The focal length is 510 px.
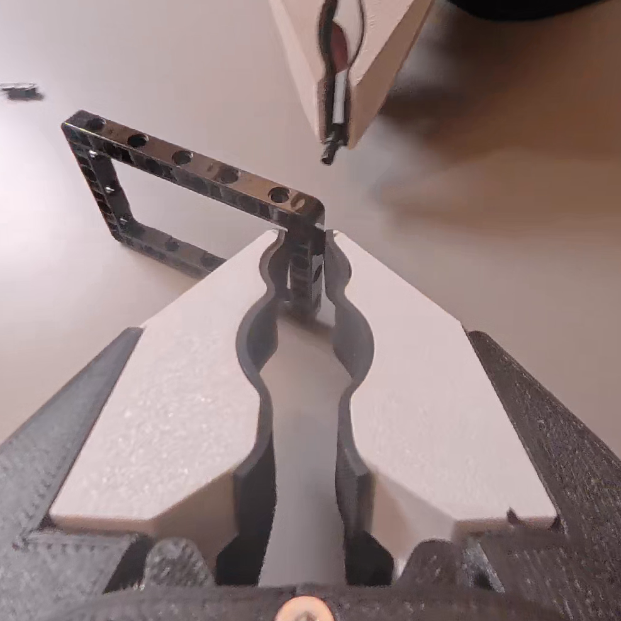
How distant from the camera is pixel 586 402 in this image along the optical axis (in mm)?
170

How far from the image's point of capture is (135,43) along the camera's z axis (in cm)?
24.5

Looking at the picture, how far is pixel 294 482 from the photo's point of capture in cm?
16.2

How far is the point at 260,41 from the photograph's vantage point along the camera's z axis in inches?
9.65

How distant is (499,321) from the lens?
183mm

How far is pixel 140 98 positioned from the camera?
230mm

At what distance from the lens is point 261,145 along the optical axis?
0.217m

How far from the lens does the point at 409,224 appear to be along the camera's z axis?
0.655 ft

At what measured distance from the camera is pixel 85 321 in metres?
0.185
